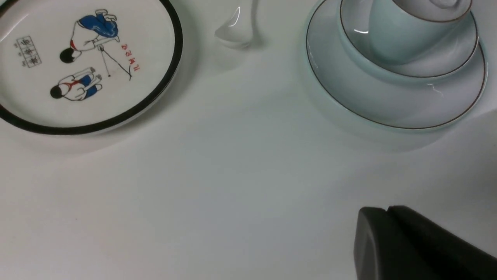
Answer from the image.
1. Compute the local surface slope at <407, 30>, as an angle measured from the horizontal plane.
Approx. 81 degrees.
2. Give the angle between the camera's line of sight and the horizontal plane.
Approx. 67 degrees.
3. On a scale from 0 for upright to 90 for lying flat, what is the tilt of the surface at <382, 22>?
Approx. 6 degrees.
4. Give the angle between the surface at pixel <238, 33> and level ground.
Approx. 1 degree.
